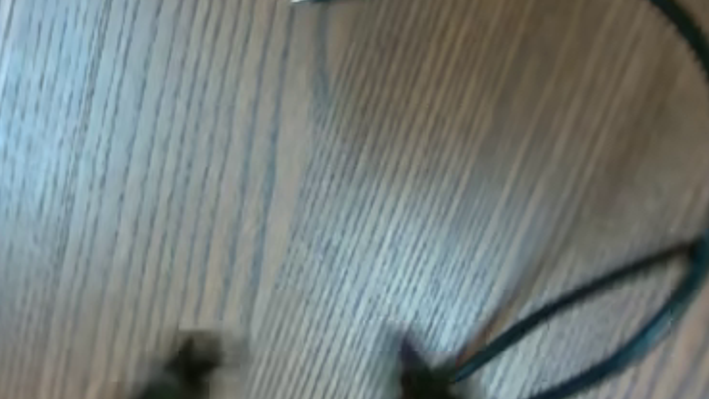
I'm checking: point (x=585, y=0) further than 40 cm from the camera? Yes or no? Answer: no
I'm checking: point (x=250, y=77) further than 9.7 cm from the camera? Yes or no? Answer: yes
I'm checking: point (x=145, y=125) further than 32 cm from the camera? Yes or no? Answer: no
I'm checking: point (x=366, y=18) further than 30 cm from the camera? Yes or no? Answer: no
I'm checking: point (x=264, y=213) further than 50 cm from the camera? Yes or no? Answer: no
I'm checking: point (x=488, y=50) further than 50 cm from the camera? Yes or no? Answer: no
